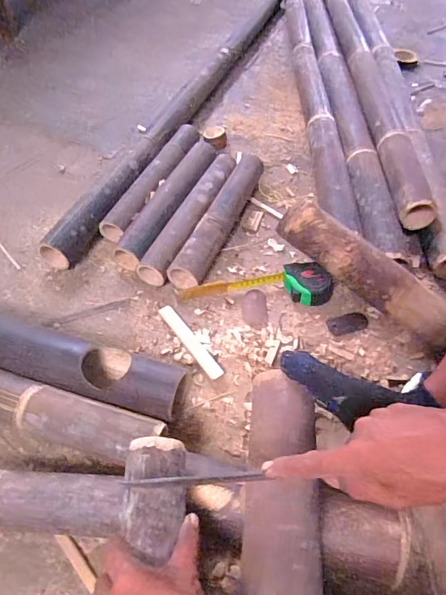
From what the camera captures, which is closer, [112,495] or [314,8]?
[112,495]

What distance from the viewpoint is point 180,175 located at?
875mm

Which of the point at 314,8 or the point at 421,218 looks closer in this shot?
the point at 421,218

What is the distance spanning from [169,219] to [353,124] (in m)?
0.512

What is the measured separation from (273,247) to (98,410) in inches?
17.97

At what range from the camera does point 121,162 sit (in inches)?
33.85

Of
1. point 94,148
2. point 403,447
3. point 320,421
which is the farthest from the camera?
point 94,148

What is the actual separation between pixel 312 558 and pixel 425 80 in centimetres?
132.6

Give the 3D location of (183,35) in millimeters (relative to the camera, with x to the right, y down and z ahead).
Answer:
(-137, -900, 1436)

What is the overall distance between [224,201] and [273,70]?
2.275 ft

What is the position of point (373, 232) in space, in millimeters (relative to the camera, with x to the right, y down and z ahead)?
(270, -117, 747)

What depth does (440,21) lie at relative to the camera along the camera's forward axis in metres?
1.532

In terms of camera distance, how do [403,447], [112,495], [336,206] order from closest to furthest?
[403,447], [112,495], [336,206]

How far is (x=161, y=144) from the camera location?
3.112 feet

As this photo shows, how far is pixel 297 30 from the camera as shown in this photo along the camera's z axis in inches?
54.32

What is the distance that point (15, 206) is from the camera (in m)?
0.882

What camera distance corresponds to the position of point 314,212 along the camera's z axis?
70.5cm

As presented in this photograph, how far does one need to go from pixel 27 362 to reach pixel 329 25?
1.368 meters

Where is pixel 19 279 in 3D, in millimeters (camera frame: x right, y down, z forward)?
(-369, -33, 758)

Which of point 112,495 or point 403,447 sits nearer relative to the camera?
point 403,447

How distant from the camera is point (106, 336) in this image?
680 mm

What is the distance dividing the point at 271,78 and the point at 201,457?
1.129 meters

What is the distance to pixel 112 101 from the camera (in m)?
1.149
